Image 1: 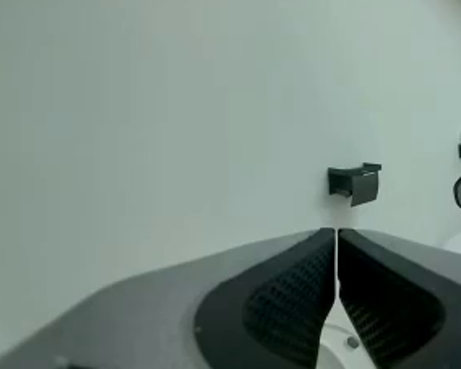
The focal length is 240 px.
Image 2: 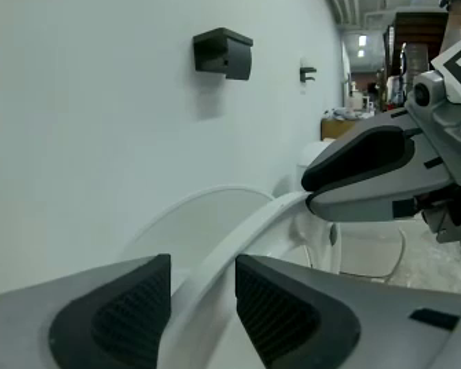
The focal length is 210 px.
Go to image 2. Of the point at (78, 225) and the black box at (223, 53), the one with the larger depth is the black box at (223, 53).
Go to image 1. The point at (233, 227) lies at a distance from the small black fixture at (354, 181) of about 39.2 centimeters.
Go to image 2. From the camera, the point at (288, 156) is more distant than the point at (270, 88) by 36.1 centimeters.
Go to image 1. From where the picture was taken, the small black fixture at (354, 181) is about 71.4 centimeters away.
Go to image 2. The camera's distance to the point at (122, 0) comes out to 29.6 centimeters.
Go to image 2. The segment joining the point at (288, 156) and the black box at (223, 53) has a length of 93.6 centimeters.
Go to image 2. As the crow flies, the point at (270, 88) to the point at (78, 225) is 95.7 centimeters.
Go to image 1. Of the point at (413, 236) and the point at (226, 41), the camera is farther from the point at (413, 236).
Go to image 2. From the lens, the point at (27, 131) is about 23.1 centimeters away.
